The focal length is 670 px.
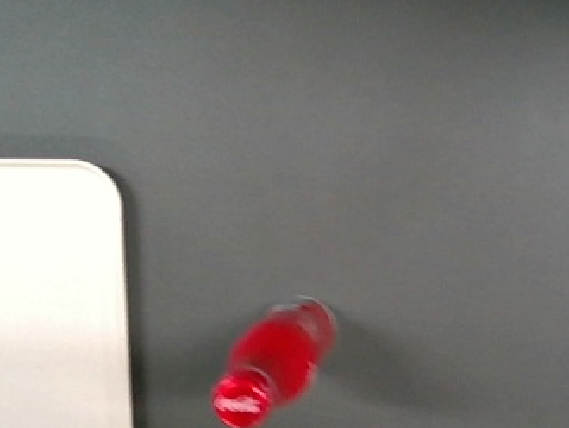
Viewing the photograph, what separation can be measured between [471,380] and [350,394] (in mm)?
96

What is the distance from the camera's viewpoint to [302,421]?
0.522 metres

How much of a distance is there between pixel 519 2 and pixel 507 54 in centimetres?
3.8

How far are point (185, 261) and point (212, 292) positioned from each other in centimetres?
3.2

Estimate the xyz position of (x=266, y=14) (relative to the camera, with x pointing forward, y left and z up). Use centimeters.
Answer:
(51.6, 1.1, 14.5)

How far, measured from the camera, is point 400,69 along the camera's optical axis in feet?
1.644

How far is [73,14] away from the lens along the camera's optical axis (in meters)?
0.539

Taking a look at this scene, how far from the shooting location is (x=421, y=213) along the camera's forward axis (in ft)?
1.645

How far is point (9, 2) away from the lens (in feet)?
1.794

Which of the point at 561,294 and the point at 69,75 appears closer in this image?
the point at 561,294

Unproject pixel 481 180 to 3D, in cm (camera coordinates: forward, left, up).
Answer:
(49.3, -14.9, 2.6)

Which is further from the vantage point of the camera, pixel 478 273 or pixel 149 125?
pixel 149 125

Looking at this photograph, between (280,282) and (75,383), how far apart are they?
18.4 cm

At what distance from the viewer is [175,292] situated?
534 millimetres

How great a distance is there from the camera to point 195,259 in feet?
1.742

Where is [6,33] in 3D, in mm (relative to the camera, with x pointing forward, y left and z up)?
(548, 201, 130)

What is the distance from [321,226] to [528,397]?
212 mm

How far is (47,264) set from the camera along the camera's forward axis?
548mm

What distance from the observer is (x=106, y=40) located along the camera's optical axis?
0.536 m

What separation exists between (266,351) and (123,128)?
0.765 feet
